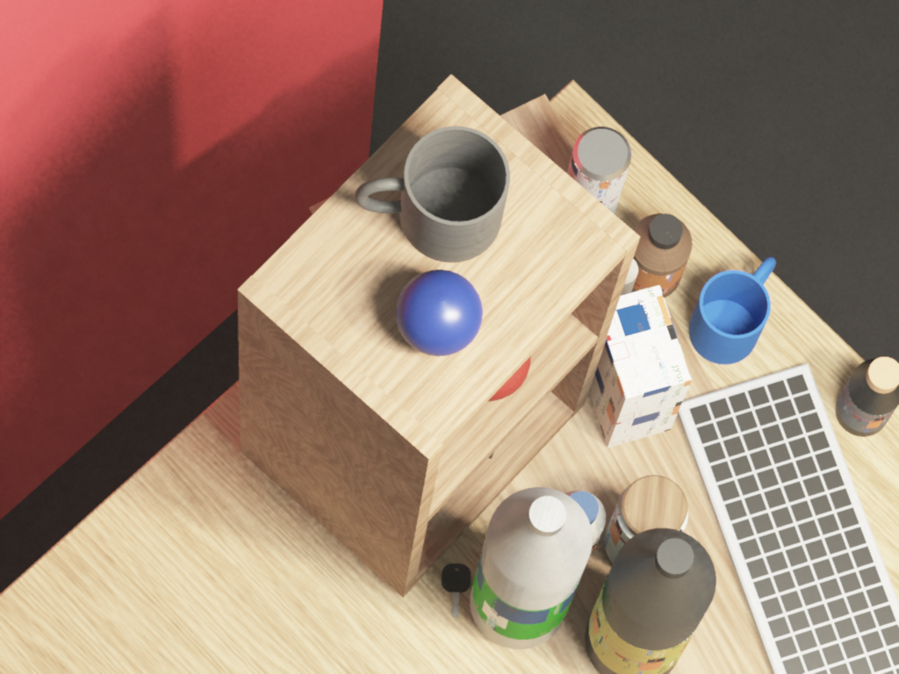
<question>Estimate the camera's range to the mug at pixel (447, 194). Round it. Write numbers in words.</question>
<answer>eight feet</answer>
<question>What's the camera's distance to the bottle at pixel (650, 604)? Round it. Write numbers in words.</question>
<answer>nine feet</answer>
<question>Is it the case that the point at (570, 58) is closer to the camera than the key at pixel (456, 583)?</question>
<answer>no</answer>
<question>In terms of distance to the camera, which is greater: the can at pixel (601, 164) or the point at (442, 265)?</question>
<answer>the can at pixel (601, 164)</answer>
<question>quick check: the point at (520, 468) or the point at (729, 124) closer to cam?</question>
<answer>the point at (520, 468)</answer>
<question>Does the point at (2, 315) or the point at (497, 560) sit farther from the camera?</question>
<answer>the point at (2, 315)</answer>
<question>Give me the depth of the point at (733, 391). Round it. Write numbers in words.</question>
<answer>ten feet</answer>
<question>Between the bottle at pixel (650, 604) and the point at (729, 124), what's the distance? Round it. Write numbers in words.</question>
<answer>five feet</answer>
